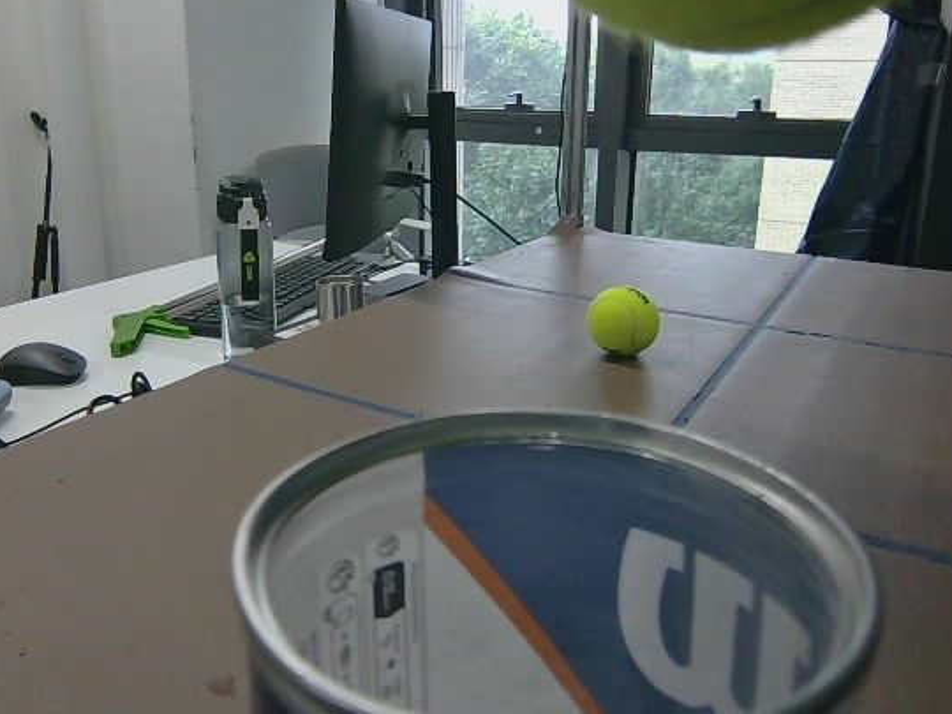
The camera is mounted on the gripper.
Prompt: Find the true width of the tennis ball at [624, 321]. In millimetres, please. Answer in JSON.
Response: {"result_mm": 65}

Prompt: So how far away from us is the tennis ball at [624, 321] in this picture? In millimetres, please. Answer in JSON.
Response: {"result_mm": 759}

